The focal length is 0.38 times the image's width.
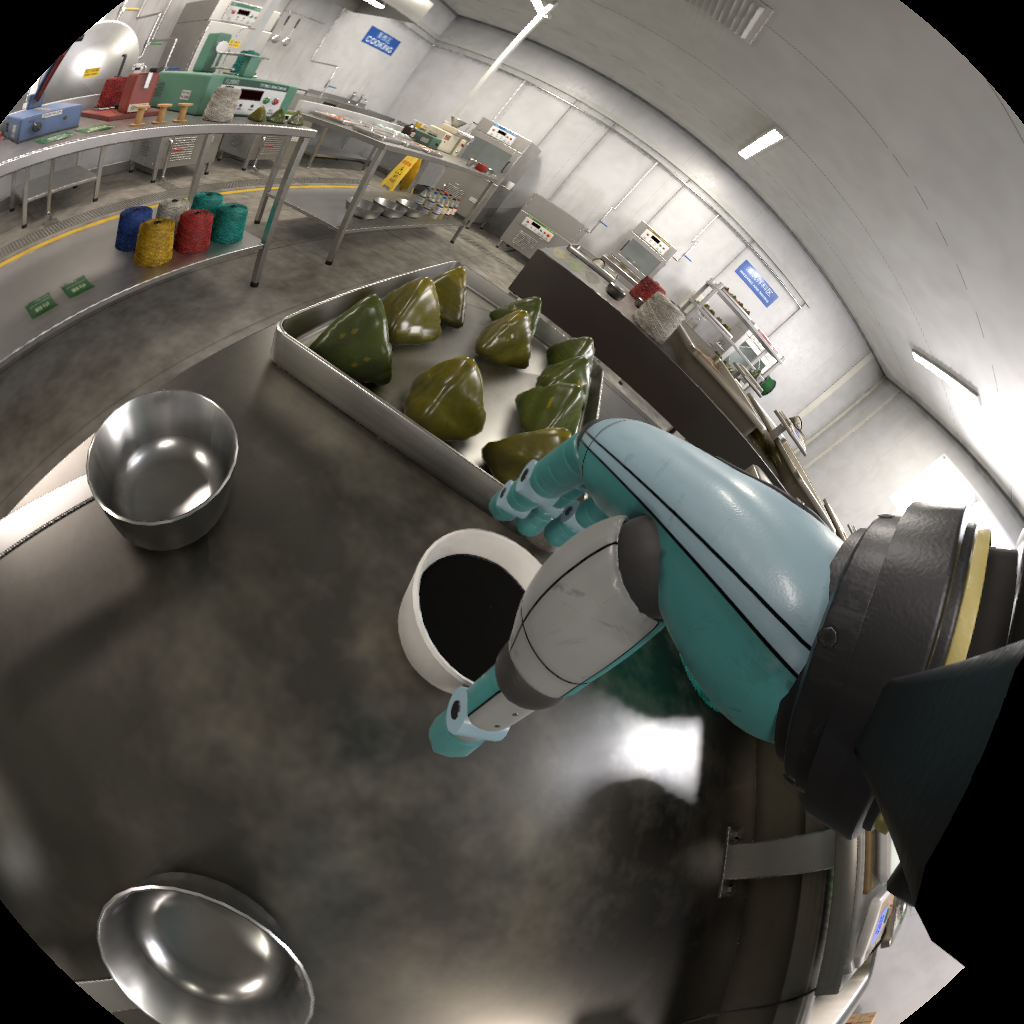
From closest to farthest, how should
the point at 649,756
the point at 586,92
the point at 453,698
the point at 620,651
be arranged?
the point at 620,651
the point at 453,698
the point at 649,756
the point at 586,92

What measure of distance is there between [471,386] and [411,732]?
0.244 metres

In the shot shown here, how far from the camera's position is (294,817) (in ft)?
0.400

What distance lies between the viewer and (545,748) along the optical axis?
22.0 centimetres

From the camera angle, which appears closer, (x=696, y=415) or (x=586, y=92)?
(x=696, y=415)

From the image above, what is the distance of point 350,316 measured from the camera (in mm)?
256

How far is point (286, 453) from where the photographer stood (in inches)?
8.98

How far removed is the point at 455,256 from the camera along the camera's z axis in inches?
118.78

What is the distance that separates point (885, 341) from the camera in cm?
300.6

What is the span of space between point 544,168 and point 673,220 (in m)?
1.822

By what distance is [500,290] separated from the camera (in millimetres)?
538

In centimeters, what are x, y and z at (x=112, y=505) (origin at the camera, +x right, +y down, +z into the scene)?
(-21.4, -0.3, 12.8)

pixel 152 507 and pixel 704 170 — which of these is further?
pixel 704 170

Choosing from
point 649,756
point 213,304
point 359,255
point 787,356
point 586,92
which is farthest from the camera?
point 787,356

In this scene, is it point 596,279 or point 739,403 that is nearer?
point 739,403

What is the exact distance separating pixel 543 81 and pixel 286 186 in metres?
4.675

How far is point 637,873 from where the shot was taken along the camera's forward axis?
18.8cm

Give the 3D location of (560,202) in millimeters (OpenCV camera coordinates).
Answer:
(642, -4094, 3953)

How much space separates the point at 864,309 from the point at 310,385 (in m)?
5.957

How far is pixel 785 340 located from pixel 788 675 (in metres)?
6.212

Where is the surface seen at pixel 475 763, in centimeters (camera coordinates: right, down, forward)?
(-2.1, 14.5, 19.0)

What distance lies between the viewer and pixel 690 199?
3446 mm
